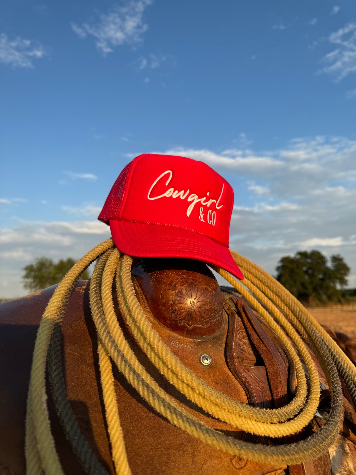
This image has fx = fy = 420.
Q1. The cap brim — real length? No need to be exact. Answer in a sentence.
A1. I'd guess 0.19 m.

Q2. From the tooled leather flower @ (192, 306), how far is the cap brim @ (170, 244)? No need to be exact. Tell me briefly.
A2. Straight line: 0.09 m.

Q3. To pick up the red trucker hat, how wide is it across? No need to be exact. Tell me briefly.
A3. 0.17 m, roughly.

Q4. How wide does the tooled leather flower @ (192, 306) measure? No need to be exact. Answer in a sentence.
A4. That'd be about 0.06 m.

